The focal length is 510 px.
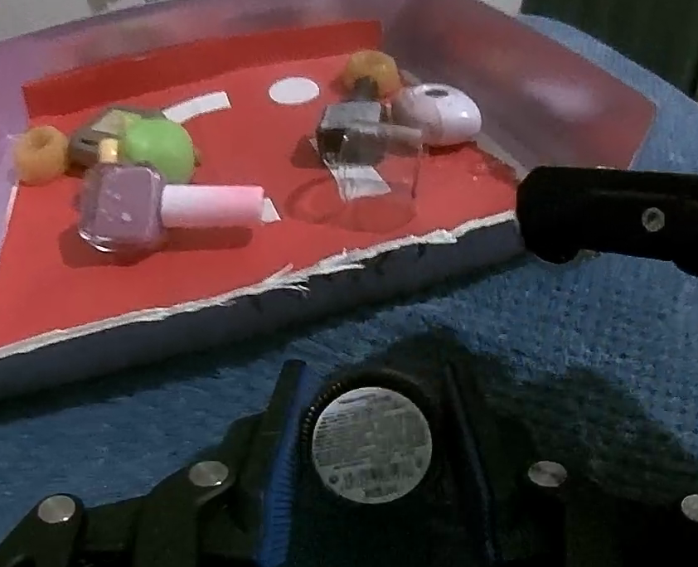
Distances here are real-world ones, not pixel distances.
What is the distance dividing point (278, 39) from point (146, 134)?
0.15m

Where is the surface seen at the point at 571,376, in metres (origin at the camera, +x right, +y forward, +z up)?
(0.080, 0.171, -0.035)

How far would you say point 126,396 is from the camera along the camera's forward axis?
0.16 m

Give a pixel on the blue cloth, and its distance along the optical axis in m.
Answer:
(545, 331), 0.186 m

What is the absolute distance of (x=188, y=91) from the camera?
1.002ft

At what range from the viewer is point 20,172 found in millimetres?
238

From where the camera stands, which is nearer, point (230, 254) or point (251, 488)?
point (251, 488)

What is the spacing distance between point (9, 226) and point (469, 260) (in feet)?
0.72

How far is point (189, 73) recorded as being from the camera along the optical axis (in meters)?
0.30

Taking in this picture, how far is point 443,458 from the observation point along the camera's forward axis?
0.329 feet

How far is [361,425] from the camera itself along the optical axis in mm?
100

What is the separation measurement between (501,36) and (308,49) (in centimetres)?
13.3

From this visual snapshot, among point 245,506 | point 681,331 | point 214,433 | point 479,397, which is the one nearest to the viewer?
point 245,506

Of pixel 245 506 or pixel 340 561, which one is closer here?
pixel 245 506

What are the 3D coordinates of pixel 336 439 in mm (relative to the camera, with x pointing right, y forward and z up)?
(-3, 100, -31)

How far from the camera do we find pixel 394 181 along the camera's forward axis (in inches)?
9.58

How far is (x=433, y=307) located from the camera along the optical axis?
19.3 cm

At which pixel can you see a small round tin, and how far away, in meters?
[372,444], 0.097 meters

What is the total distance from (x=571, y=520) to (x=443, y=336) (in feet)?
0.39
